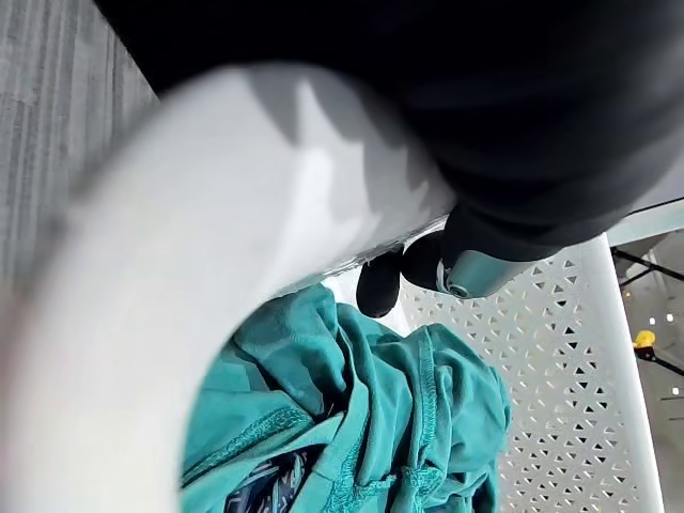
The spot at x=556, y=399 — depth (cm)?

About 22.9 cm from the camera.

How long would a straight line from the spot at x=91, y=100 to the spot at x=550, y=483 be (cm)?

I'd say 95.9 cm.

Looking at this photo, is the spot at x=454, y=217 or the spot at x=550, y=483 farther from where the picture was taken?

The more distant is the spot at x=550, y=483.

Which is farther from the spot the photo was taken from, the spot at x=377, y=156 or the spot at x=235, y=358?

I think the spot at x=235, y=358.

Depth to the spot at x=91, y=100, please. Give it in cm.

The spot at x=91, y=100 sits about 67.3 cm away.

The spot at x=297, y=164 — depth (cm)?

5.0 cm, roughly.

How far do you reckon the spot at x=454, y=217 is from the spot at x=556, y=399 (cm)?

Around 22.3 cm, point to point.

